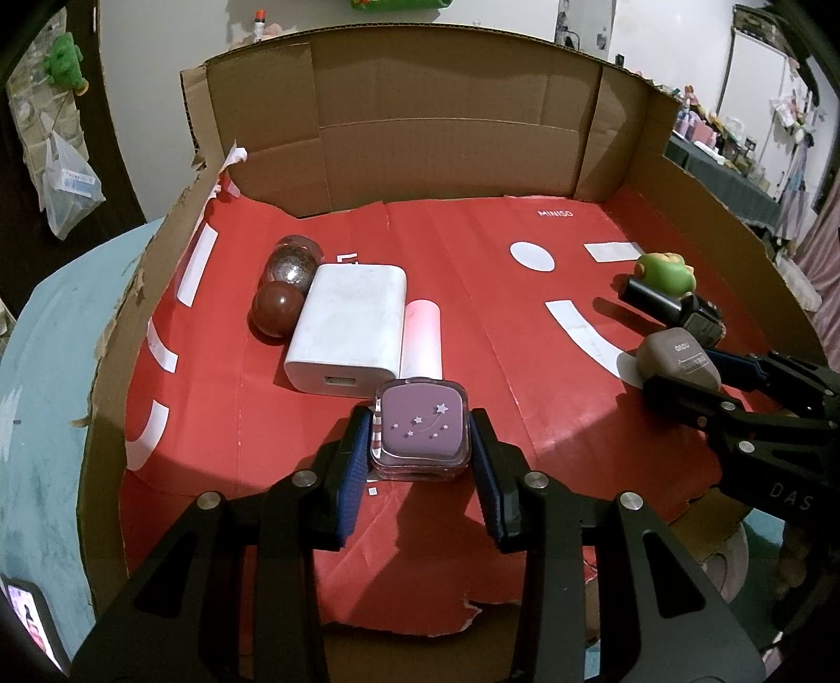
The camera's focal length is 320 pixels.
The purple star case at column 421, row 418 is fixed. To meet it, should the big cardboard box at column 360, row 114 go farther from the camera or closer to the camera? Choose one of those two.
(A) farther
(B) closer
B
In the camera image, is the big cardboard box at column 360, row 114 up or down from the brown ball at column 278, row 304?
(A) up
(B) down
A
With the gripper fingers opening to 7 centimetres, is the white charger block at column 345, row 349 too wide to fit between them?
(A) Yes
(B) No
B
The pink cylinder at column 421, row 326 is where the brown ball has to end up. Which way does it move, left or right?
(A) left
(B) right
B
